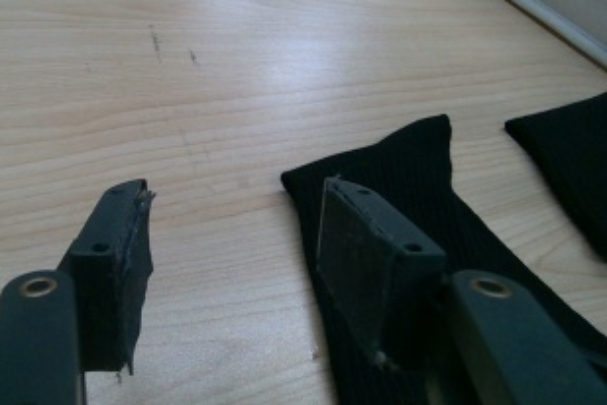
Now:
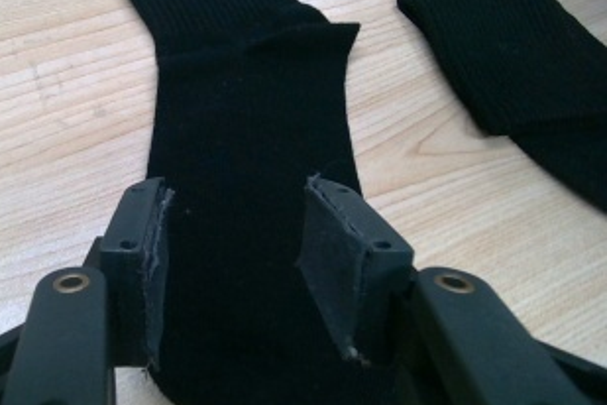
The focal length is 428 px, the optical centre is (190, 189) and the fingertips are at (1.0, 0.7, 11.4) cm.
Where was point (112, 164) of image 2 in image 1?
[258, 233]
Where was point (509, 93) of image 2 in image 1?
out of view
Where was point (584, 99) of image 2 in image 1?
out of view
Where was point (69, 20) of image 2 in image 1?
[214, 98]
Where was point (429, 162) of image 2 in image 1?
[552, 278]
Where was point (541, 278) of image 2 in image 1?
out of view
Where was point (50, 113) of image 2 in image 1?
[199, 177]
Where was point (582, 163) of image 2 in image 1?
out of view
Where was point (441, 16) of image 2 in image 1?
[550, 141]
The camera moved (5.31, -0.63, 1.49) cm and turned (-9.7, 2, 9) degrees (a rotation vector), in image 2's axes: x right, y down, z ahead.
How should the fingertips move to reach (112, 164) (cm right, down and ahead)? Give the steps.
Match in image 1: (258, 233)
Lens distortion: small
With the camera's turn undone = (258, 233) rotated by (9.7, -2, -9) degrees = (243, 151)
Disparity in x = 243 − 112 = 131 px
Pixels from centre = 243 − 190 = 53 px
Depth = (focal length × move right − pixels from centre × move ahead) / disparity = (428 × 5.31 − 53 × 1.49) / 131 = (2272.68 − 78.97) / 131 = 2193.71 / 131 = 16.7 cm
Right of the camera = (x − centre x) × depth / focal length = (112 − 190) × 16.7 / 428 = -3.0 cm
Down from the camera = (y − centre y) × depth / focal length = (164 − 189) × 16.7 / 428 = -1.0 cm
From the fingertips = (right, down, depth) − fingertips = (-3.0, -1.0, 16.7) − (1.0, 0.7, 11.4) = (-4.0, -1.7, 5.3) cm
Between the fingers? no
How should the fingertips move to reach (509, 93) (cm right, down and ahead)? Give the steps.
Match in image 1: out of view, so can't triangulate
Depth by eye ≈ 18.5 cm
Right of the camera = (x − centre x) × depth / focal length = (509 − 190) × 18.5 / 428 = 13.8 cm
Down from the camera = (y − centre y) × depth / focal length = (93 − 189) × 18.5 / 428 = -4.1 cm
From the fingertips = (right, down, depth) − fingertips = (13.8, -4.1, 18.5) − (1.0, 0.7, 11.4) = (12.8, -4.8, 7.1) cm
Between the fingers? no
